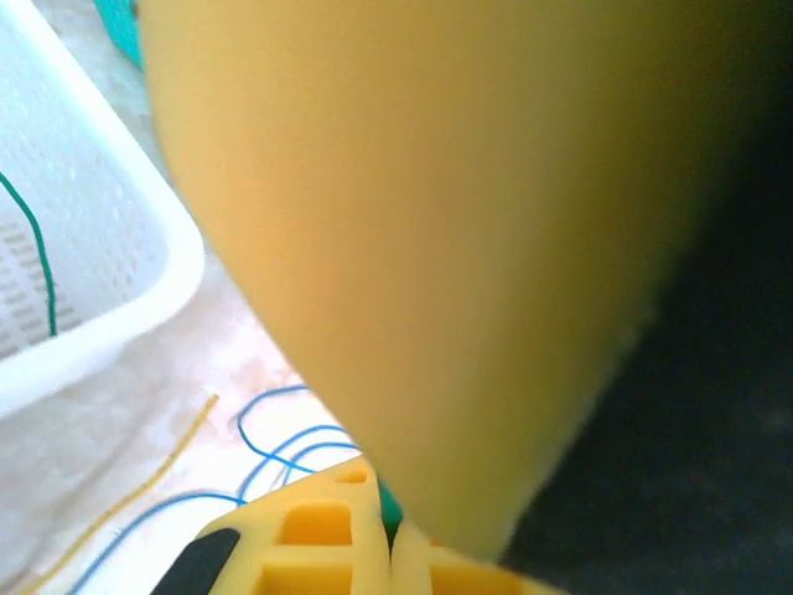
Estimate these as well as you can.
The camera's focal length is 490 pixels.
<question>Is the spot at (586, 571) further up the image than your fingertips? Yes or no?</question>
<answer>No</answer>
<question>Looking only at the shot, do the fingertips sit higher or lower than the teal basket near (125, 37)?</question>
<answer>Lower</answer>
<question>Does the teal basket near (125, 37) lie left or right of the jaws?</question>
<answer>Left</answer>
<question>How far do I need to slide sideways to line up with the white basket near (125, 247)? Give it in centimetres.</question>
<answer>Left 12.8 cm</answer>
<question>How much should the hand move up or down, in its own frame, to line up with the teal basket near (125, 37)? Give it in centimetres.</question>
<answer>Up 9.1 cm</answer>
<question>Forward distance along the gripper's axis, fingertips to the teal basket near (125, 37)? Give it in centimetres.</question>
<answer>33.3 cm</answer>
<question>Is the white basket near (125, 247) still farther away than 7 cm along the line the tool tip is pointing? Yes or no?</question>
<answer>Yes</answer>
